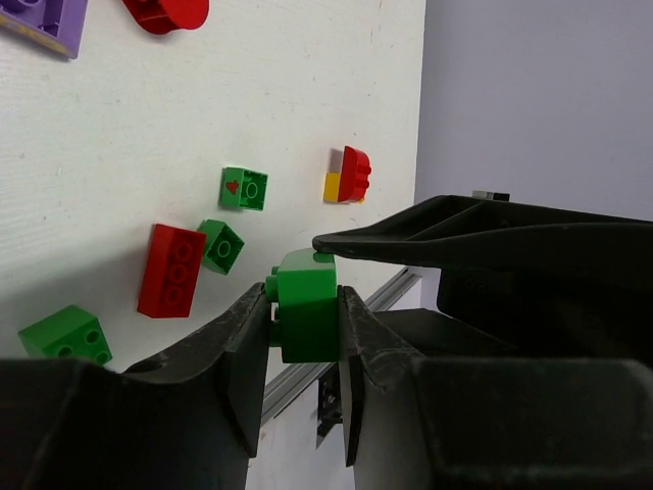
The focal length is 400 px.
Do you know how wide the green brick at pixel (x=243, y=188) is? That'd be about 3.8 cm.
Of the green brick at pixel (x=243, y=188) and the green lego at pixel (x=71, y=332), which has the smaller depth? That's the green lego.
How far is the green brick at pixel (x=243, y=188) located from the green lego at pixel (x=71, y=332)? I get 16.3 cm.
